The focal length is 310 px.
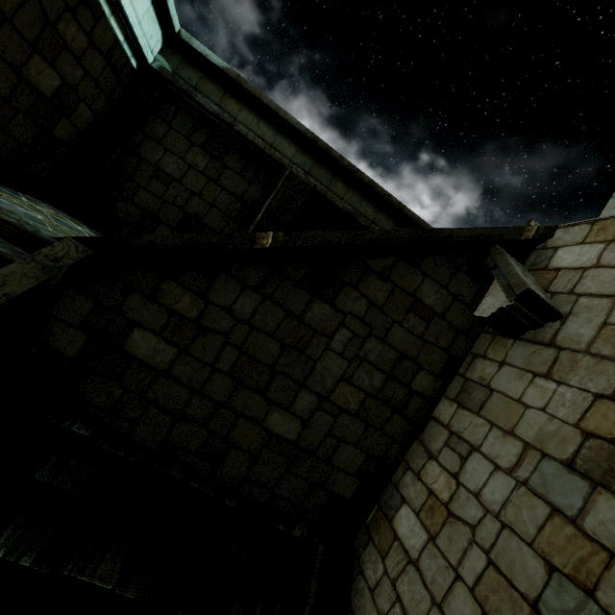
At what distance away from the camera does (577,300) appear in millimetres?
3473

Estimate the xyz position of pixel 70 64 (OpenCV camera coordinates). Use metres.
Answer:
(-3.25, -3.33, 4.22)

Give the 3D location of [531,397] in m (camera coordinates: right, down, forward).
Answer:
(2.41, 0.96, 3.30)

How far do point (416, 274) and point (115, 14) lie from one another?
5.62 m

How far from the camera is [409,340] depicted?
4234 mm

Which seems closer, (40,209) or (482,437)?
(482,437)

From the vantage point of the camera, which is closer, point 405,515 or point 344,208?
point 405,515

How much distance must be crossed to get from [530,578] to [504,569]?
0.23 metres

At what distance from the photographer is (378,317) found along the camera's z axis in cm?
412

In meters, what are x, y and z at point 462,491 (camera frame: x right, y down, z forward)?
(1.71, 2.02, 3.38)

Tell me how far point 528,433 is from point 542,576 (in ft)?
3.79

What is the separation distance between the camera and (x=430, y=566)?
3234mm

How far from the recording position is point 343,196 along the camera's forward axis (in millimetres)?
6266

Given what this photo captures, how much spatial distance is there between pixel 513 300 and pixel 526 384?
956 millimetres

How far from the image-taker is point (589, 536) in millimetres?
2336

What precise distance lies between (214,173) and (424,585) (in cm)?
685

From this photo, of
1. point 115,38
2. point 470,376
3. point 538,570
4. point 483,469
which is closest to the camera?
point 538,570

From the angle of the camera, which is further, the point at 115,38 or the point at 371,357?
the point at 115,38

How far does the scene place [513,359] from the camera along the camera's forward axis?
3752mm

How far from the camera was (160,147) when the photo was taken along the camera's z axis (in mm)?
5777

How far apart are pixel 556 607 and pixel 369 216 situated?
586 cm

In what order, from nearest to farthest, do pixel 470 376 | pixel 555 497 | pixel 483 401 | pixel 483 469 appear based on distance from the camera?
pixel 555 497, pixel 483 469, pixel 483 401, pixel 470 376

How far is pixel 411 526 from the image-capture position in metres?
3.68
